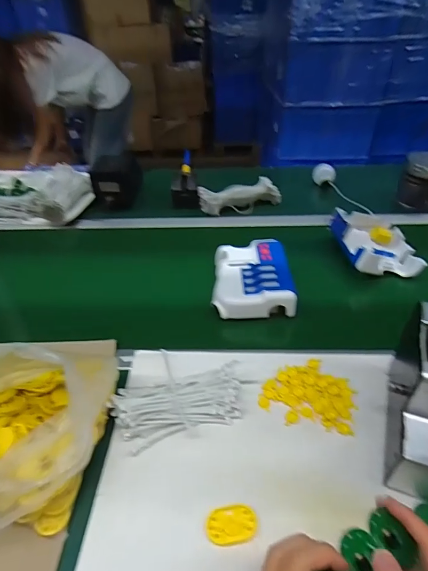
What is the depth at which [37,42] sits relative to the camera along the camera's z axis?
5.095ft

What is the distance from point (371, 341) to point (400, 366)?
0.271m

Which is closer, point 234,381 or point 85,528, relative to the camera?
point 85,528

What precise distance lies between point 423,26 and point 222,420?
6.696ft

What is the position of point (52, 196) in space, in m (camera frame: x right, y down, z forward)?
(-0.428, -0.235, 0.942)

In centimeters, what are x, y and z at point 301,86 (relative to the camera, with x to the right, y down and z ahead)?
(43.2, -98.6, 176.2)

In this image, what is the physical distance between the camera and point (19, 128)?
175.2 centimetres

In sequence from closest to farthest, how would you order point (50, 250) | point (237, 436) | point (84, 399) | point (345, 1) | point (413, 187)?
1. point (84, 399)
2. point (237, 436)
3. point (413, 187)
4. point (50, 250)
5. point (345, 1)

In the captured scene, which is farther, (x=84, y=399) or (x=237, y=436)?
(x=237, y=436)

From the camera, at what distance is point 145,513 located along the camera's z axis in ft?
1.414

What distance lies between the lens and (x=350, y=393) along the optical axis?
51.3 cm

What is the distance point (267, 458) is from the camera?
47.5 centimetres

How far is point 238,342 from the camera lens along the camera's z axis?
25.15 inches

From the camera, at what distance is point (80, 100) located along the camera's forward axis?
1.812 meters

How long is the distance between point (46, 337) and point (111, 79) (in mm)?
1309

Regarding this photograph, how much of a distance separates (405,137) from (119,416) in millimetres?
1826

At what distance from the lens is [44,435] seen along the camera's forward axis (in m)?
0.422

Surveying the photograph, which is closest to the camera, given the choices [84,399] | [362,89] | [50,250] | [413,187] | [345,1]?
[84,399]

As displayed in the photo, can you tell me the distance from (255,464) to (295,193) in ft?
2.602

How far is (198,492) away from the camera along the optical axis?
460 mm

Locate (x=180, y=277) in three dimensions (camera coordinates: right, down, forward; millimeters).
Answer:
(-91, -21, 970)

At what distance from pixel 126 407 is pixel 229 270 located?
0.316 metres

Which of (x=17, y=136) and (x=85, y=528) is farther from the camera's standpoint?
(x=17, y=136)
